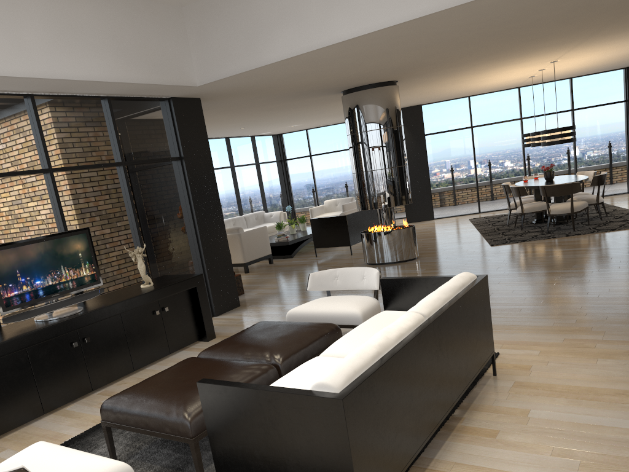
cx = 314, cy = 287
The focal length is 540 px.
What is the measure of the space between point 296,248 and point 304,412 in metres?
8.86

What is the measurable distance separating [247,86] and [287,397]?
5.25 metres

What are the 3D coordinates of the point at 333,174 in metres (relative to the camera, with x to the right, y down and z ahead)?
(0.51, -3.08, 14.79)

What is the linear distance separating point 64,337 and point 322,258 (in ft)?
20.2

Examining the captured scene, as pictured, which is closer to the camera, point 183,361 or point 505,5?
point 183,361

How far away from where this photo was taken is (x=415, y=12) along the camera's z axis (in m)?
4.58

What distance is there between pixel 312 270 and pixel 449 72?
3.75 m

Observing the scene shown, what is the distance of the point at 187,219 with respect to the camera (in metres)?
6.76

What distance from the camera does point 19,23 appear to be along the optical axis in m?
4.41

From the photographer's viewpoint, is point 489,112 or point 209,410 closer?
point 209,410

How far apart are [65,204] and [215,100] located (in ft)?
8.94

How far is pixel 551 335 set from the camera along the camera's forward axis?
14.8ft

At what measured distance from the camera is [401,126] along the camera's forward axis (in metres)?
8.25

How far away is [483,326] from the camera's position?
3649mm

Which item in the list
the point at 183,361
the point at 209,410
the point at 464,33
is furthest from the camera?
the point at 464,33

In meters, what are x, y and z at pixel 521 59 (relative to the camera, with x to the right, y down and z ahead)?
(3.05, -3.37, 8.00)

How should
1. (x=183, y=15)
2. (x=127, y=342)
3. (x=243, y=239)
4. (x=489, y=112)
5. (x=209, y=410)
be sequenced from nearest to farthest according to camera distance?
1. (x=209, y=410)
2. (x=127, y=342)
3. (x=183, y=15)
4. (x=243, y=239)
5. (x=489, y=112)

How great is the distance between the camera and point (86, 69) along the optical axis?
491cm

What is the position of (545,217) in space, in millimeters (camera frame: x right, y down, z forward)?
(4476, -1368, 10496)

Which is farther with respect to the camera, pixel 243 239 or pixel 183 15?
pixel 243 239

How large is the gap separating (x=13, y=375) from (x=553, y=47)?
7560mm

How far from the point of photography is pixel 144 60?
5.44m

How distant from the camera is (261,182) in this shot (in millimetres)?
14146
